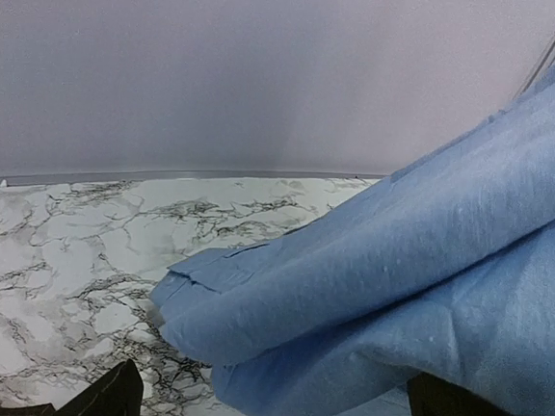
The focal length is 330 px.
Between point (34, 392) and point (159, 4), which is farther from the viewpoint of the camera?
point (159, 4)

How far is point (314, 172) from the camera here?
66.4cm

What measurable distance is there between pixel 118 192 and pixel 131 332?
23.9 cm

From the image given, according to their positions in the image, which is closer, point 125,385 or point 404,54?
point 125,385

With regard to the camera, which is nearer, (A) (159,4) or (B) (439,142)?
(A) (159,4)

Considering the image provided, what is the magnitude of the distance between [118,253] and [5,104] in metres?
0.299

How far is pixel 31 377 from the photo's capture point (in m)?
0.268

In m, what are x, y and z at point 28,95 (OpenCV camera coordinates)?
(-0.368, -0.169, 0.365)

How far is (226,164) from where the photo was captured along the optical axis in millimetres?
592

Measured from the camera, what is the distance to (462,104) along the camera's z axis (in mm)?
627

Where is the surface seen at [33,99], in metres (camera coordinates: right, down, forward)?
(-0.363, -0.164, 0.372)

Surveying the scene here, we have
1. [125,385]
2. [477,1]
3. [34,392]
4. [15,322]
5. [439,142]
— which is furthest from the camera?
[439,142]

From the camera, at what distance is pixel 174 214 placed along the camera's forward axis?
49.2 centimetres

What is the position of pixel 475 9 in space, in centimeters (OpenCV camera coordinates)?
(36.3, -36.5, 44.3)

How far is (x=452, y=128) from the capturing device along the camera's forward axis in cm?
68.2

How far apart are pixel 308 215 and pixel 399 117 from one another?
0.920 feet

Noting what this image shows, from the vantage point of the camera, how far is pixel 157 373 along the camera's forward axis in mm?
329

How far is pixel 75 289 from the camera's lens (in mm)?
362

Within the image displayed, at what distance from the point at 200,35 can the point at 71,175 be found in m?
0.318

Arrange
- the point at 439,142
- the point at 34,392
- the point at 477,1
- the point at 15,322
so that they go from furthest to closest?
the point at 439,142
the point at 477,1
the point at 15,322
the point at 34,392

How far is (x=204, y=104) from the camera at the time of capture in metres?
0.483

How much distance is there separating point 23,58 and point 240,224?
422 mm

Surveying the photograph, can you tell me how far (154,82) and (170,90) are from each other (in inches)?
1.08
